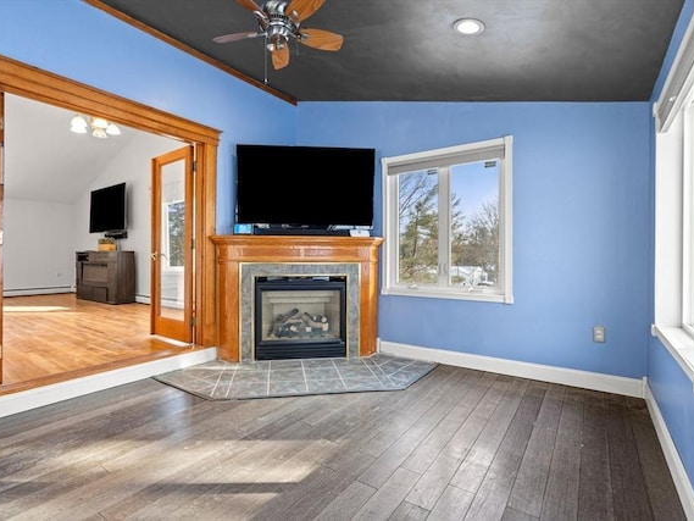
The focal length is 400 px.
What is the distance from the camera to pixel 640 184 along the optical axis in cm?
288

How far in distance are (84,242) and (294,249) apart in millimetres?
7271

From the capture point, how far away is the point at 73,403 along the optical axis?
2.54 m

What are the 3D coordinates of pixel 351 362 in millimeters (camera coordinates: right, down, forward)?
(43, 927, 3575)

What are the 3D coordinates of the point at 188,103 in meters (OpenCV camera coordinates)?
(-1.33, -1.31, 3.28)

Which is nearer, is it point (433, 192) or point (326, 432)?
point (326, 432)

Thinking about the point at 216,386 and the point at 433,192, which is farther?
the point at 433,192

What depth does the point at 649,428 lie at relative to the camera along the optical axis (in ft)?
7.68

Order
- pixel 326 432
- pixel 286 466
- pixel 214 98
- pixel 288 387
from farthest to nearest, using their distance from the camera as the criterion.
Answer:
1. pixel 214 98
2. pixel 288 387
3. pixel 326 432
4. pixel 286 466

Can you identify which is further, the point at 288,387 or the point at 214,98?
the point at 214,98

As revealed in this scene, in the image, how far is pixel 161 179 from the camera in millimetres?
4092

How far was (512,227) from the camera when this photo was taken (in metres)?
3.34

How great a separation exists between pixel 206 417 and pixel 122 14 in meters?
2.81

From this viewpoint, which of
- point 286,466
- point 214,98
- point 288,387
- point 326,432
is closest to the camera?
point 286,466

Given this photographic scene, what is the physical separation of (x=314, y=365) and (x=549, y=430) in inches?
73.5

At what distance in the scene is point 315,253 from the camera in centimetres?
368

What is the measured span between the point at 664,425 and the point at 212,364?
318 centimetres

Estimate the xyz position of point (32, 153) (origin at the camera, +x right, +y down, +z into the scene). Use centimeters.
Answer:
(-550, -187, 681)

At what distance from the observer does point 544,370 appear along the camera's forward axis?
10.5 feet

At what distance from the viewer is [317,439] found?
6.98ft

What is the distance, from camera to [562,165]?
10.4ft

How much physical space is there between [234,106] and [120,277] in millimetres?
4801

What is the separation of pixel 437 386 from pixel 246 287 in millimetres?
1826
